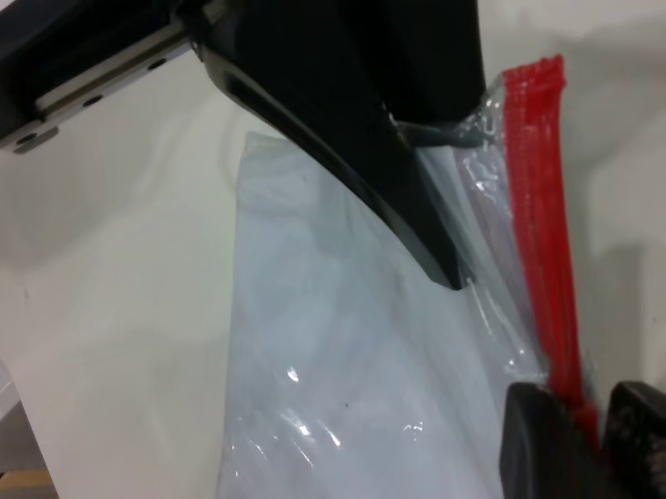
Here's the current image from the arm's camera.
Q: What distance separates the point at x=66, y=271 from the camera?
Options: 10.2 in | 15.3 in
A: 15.3 in
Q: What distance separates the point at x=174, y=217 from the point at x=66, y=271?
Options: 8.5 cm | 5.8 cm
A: 8.5 cm
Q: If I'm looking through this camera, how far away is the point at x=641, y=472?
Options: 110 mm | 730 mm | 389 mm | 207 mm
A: 110 mm
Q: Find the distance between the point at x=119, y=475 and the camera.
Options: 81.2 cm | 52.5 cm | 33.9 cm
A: 33.9 cm
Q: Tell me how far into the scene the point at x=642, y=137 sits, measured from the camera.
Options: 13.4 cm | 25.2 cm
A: 25.2 cm
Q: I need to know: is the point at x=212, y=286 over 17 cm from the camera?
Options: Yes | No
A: Yes
